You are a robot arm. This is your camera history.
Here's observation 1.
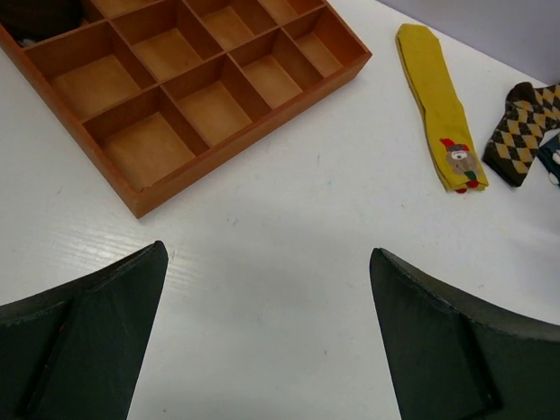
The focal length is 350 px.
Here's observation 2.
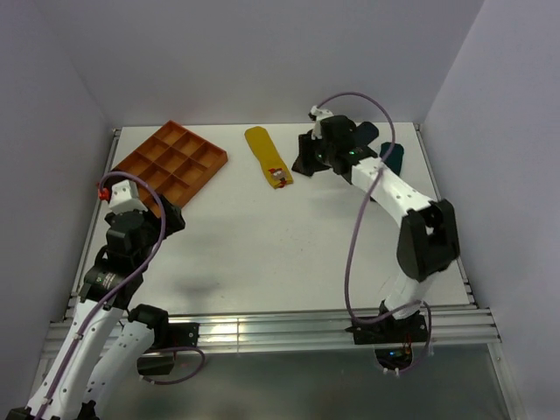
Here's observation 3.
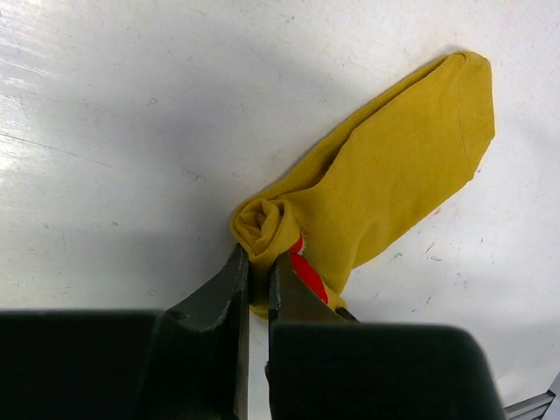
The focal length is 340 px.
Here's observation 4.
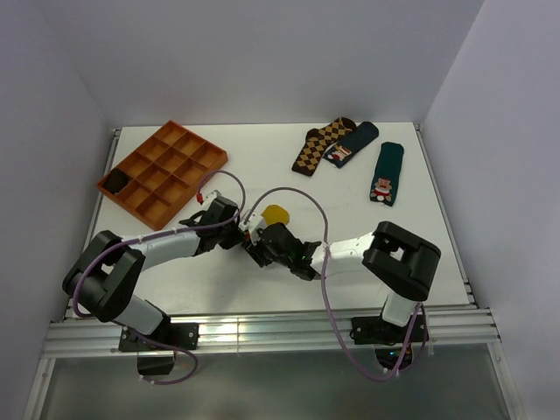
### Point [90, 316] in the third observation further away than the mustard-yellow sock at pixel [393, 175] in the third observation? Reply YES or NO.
NO

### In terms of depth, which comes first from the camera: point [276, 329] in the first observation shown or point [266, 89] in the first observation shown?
point [276, 329] in the first observation shown

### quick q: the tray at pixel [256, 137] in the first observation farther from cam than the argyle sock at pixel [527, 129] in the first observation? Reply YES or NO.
NO

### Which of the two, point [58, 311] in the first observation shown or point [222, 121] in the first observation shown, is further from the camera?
point [222, 121] in the first observation shown

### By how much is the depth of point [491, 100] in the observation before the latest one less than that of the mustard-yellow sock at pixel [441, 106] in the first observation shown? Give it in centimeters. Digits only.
32.0

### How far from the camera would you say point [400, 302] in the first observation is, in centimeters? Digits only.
11.1

